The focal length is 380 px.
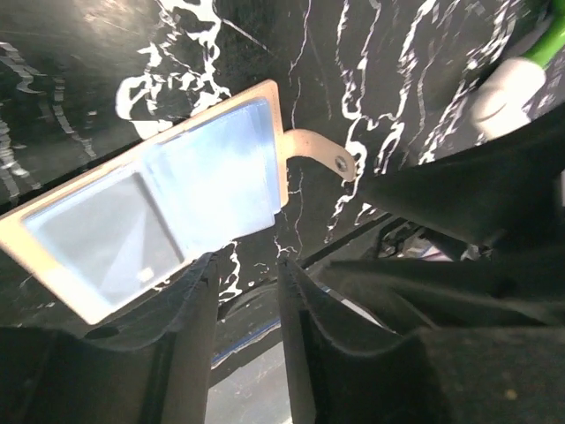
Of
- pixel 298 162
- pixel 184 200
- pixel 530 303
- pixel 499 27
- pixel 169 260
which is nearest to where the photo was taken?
pixel 530 303

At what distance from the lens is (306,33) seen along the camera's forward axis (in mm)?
206

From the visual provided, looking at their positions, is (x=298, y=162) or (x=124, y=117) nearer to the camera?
(x=124, y=117)

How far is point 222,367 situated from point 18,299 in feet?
0.836

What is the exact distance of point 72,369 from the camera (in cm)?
4.2

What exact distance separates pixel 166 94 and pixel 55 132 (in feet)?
0.172

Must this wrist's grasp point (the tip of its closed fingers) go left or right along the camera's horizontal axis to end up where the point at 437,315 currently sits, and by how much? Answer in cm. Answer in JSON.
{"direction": "right", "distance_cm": 7.6}

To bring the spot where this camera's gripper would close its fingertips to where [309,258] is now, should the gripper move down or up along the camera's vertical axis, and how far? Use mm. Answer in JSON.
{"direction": "down", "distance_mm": 26}

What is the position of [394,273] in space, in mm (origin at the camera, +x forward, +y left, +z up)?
(158, -45, -25)

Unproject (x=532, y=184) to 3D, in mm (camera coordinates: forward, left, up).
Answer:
(178, -111, 12)

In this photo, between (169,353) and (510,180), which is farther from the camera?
(510,180)

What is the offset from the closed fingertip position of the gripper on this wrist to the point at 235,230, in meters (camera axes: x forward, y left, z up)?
(0.117, 0.019, 0.007)

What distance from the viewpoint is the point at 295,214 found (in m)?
0.309

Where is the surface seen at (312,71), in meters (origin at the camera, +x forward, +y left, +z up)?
(0.226, -0.017, 0.082)

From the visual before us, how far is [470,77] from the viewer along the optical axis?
34.2 cm

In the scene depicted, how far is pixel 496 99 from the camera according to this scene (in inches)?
13.48

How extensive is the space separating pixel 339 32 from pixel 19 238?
0.657 feet

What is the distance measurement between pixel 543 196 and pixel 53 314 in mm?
267

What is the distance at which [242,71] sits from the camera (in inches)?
7.73

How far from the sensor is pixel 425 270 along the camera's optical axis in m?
0.152

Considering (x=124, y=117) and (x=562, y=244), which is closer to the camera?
(x=562, y=244)

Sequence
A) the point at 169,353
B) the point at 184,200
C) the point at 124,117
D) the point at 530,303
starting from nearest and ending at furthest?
the point at 169,353
the point at 530,303
the point at 124,117
the point at 184,200

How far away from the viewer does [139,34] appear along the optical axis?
15.4 cm

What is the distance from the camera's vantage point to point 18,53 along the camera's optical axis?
13.2cm

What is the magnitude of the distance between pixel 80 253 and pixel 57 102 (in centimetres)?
8.4

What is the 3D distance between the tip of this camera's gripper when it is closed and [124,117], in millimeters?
90

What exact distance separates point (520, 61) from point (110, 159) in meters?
0.344
